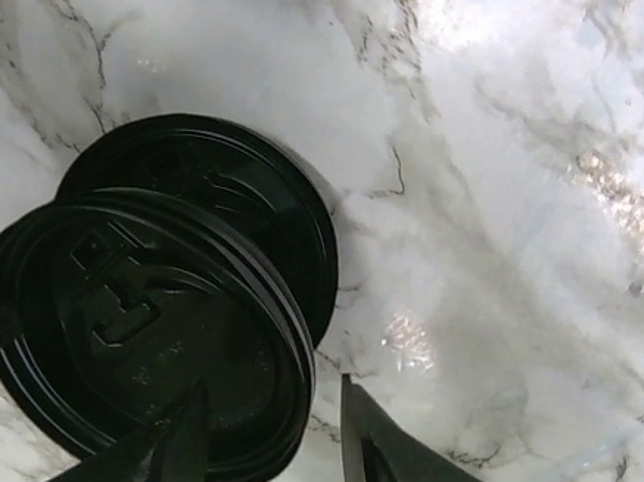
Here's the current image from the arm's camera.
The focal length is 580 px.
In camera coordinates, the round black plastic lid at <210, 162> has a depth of 0.174 m.
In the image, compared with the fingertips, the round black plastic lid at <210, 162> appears higher.
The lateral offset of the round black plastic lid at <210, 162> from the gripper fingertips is 0.020 m left.
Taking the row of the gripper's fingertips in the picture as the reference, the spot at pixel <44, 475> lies below it.
